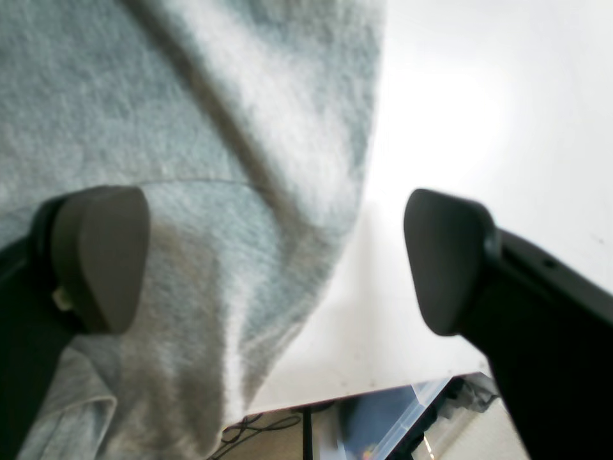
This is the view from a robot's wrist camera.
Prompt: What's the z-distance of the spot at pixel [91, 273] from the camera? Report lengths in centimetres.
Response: 6.2 centimetres

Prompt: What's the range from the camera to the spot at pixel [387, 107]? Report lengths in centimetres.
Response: 13.0 centimetres

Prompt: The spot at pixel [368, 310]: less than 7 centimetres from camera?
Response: no

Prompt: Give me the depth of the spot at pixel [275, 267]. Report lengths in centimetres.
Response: 12.9 centimetres

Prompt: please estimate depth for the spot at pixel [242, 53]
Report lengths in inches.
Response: 4.5 inches

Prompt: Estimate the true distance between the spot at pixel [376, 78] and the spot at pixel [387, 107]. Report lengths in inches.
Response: 0.5 inches

